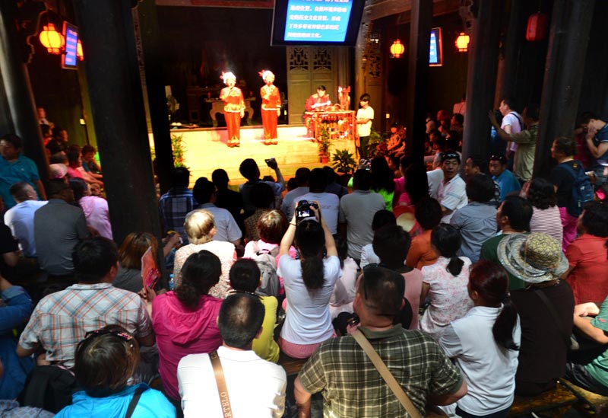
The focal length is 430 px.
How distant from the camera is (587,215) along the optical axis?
301 centimetres

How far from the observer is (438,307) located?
8.84 ft

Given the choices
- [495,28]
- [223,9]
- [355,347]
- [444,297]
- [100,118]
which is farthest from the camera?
[223,9]

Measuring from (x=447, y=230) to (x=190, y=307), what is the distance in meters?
1.58

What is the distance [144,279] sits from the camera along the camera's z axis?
7.98 feet

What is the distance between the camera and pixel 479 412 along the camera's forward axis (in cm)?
228

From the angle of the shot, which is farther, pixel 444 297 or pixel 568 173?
pixel 568 173

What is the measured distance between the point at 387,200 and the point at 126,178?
262 cm

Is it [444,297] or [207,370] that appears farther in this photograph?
[444,297]

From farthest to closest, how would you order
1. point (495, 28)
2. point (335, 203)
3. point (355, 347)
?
1. point (495, 28)
2. point (335, 203)
3. point (355, 347)

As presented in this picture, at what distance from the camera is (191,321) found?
2.29 metres

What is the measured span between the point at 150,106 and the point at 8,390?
4636 millimetres

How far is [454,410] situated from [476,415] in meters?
0.11

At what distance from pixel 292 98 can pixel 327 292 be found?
11602mm

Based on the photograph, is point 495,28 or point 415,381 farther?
point 495,28

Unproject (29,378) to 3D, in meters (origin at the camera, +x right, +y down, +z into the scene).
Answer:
(-1.35, 0.83, 2.11)

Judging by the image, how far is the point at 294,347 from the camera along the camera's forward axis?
109 inches

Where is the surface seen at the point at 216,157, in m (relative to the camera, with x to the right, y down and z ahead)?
(-2.19, -1.30, 10.83)

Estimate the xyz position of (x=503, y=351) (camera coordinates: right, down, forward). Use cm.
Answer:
(101, 72, 217)

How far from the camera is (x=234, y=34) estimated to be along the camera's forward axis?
1438 cm

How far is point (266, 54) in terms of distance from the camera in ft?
49.4

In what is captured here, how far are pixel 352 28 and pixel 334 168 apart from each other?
3.68m

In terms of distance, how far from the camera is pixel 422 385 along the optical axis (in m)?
1.75
